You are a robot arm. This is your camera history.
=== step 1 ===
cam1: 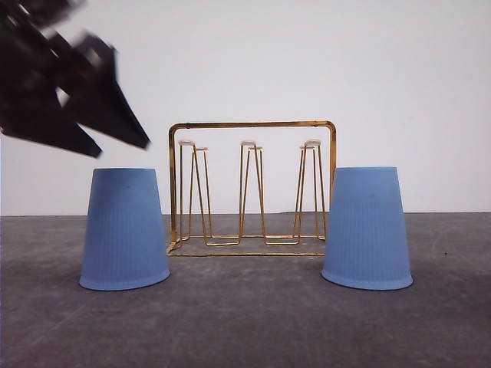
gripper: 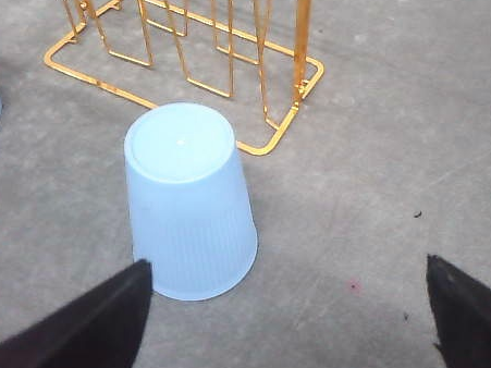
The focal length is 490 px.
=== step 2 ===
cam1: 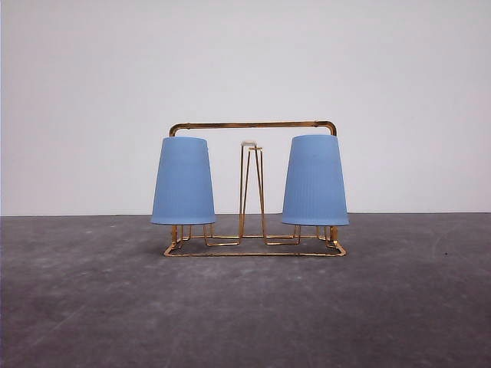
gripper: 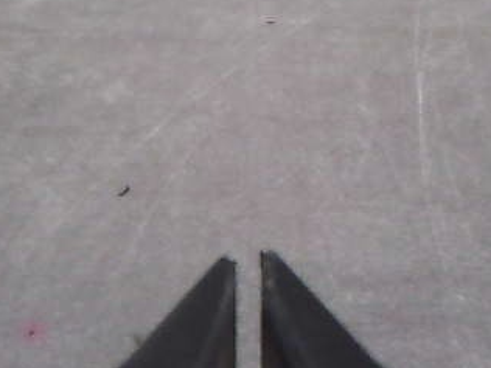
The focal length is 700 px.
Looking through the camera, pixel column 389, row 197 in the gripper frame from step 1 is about 36.7 cm away.
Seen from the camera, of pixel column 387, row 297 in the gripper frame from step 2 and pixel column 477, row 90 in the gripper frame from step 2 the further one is pixel column 477, row 90 in the gripper frame from step 2.
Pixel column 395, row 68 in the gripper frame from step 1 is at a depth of 45.3 cm.
